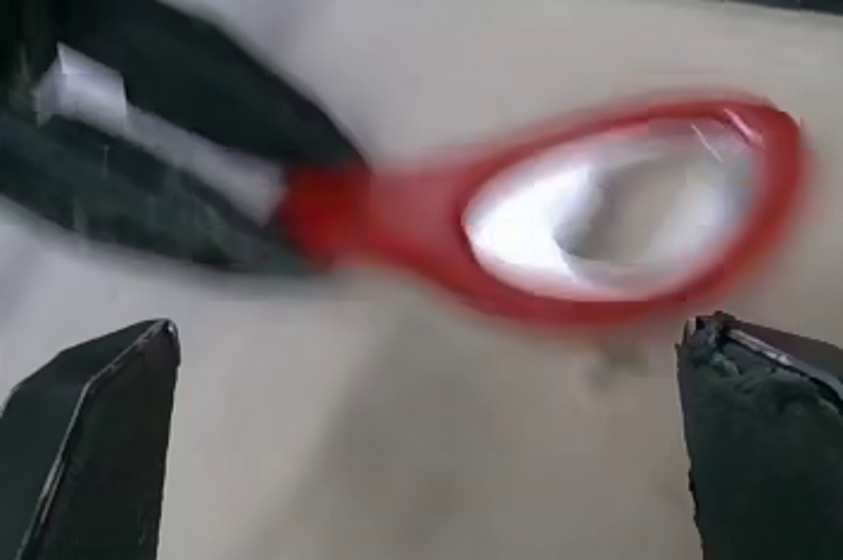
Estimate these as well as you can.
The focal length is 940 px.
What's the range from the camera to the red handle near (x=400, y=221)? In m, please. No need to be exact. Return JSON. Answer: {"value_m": 0.15}
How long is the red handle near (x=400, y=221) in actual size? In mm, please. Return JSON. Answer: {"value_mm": 63}
